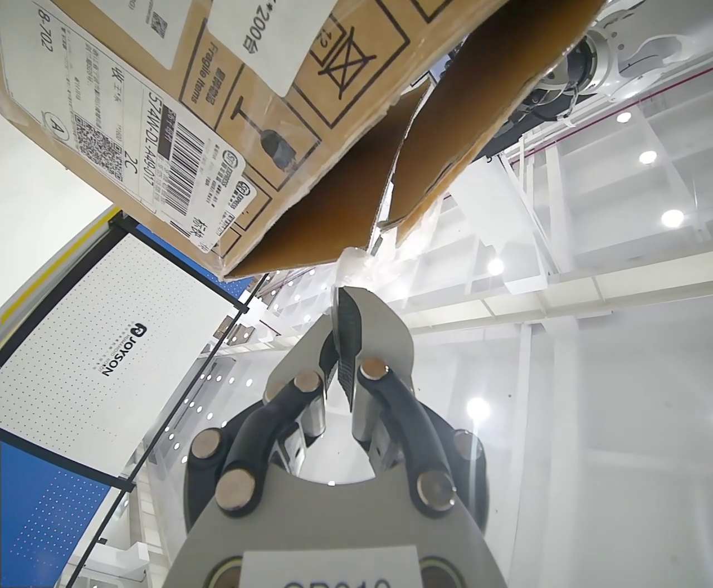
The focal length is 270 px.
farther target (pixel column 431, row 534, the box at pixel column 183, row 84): The box at pixel column 183, row 84.
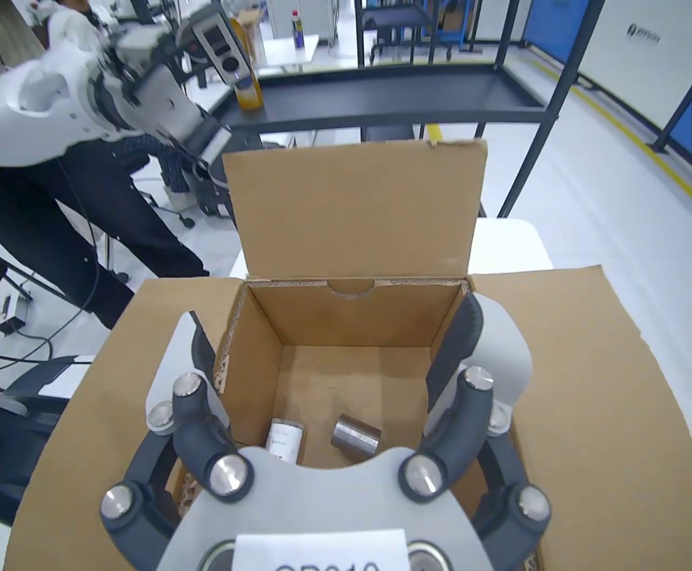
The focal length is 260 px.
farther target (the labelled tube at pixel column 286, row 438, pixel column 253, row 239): The labelled tube at pixel column 286, row 438.
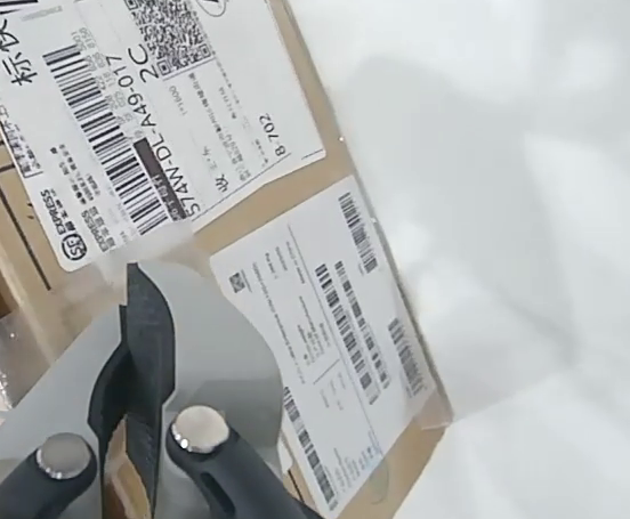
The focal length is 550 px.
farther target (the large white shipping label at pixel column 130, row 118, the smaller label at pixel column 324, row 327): The smaller label.
